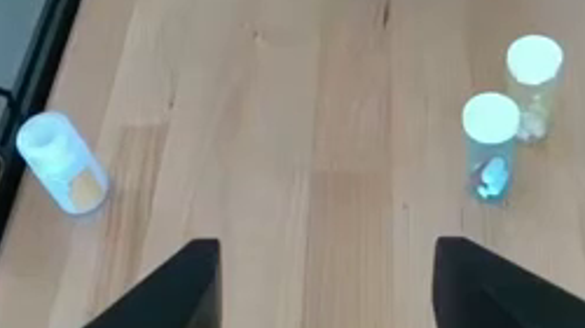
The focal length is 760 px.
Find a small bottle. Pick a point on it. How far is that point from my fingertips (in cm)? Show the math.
Where the fingertips would meet: pixel (346, 263), depth ≈ 10.9 cm
Small bottle: pixel (69, 169), depth ≈ 43.2 cm
Forward = object depth - fingertip depth = 43.2 - 10.9 = 32.3 cm
Right of the fingertips ≈ -12.7 cm
Down from the fingertips ≈ 0.2 cm
Total distance = sqrt(forward^2 + right^2 + down^2) = sqrt(32.3^2 + (-12.7)^2 + 0.2^2) = 34.7 cm
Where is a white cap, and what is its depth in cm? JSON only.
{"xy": [537, 57], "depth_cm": 37.8}
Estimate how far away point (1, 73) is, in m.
1.840
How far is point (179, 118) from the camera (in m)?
0.492
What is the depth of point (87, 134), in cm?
50.1
